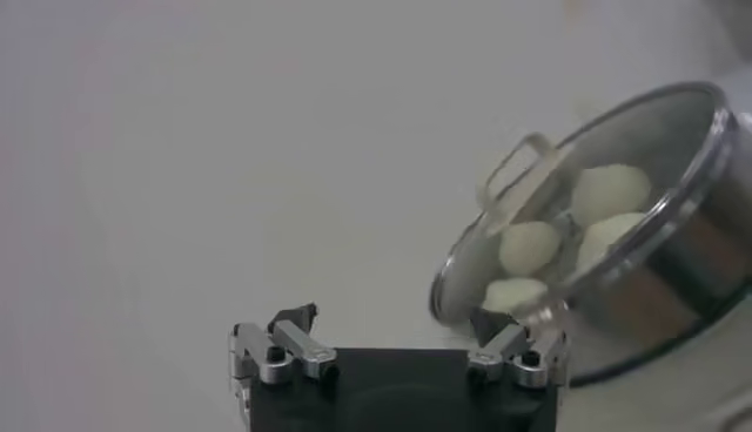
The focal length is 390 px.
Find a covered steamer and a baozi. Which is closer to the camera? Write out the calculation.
Covered steamer: pixel (658, 283), depth ≈ 23.8 cm
Baozi: pixel (529, 247), depth ≈ 43.9 cm
Compare the depths: 23.8 < 43.9
Closer to the camera: covered steamer
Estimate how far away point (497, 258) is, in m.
0.458
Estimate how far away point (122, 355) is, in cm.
59.8
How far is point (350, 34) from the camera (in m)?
0.674
